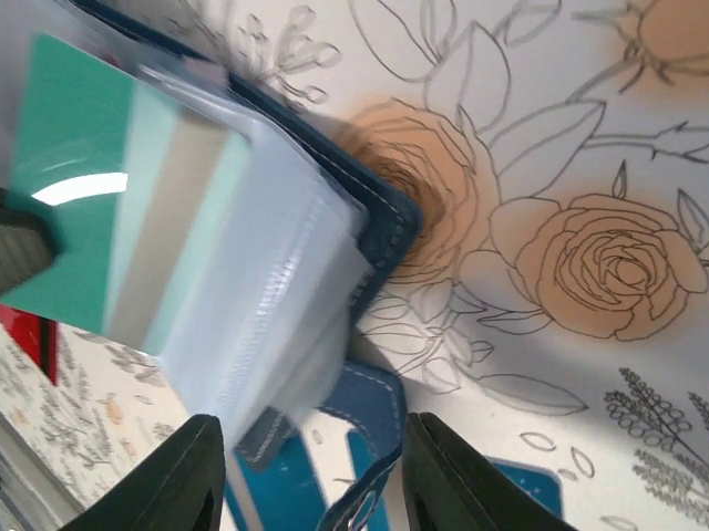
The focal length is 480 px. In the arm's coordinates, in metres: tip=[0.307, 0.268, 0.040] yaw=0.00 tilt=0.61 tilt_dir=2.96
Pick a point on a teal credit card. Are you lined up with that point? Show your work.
Teal credit card: at (130, 168)
Spot straight below the gripper: (384, 376)
Offset right in the image ≈ -0.062 m
Offset up in the image ≈ 0.049 m
Image right, in the arm's axes = (cos(yaw), sin(yaw)) = (cos(0.00), sin(0.00)) = (1.000, 0.000)
Image up, in the arm's axes = (-sin(yaw), cos(yaw)) = (0.000, 1.000)
Move = offset right × image right + offset up × image up = -0.062 × (1.000, 0.000) + 0.049 × (0.000, 1.000) = (-0.062, 0.049) m
New position = tip + move = (0.307, 0.268) + (-0.062, 0.049) = (0.245, 0.317) m
Length of the move = √((-0.062)² + 0.049²) = 0.079 m
Lined up (within 0.02 m)? 0.079 ≥ 0.02, so no
